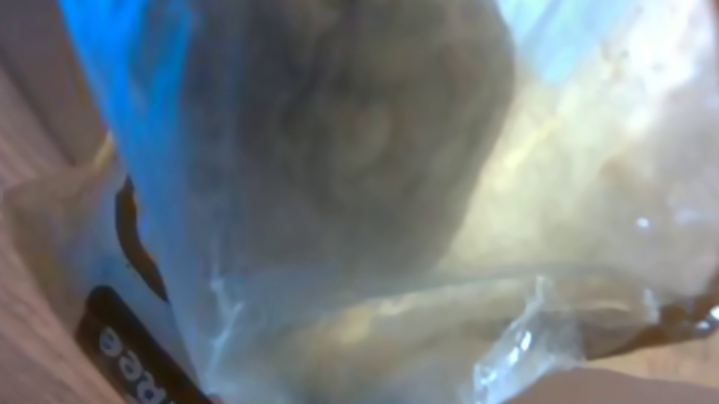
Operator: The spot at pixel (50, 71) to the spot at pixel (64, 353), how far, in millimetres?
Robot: It's about 121 mm.
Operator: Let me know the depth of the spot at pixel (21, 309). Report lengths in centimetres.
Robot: Approximately 18.7 cm.
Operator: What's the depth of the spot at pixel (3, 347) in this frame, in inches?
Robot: Estimated at 7.1 in.
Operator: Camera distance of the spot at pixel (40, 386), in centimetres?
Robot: I'd estimate 19.4 cm.
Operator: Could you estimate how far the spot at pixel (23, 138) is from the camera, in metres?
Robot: Estimated at 0.193 m.
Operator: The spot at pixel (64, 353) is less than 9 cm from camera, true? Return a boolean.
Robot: false
